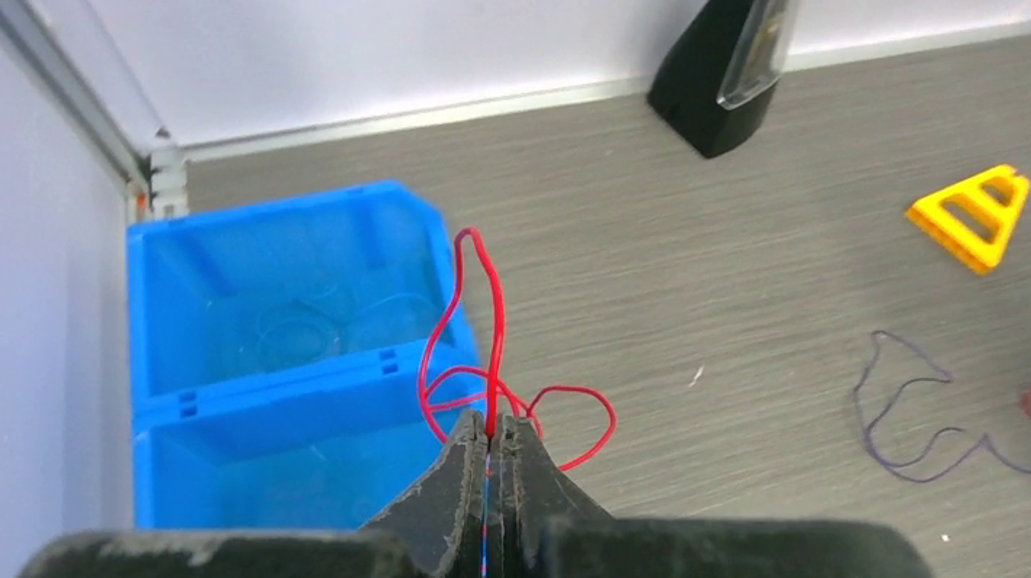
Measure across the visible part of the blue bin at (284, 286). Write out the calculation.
Physical size ~ 24.3 cm
Edges: (130, 320), (452, 265)
Size in the image = sqrt((452 - 130)**2 + (320 - 265)**2) = 327 px
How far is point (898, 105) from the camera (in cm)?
70.4
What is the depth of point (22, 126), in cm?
48.7
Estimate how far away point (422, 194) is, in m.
0.62
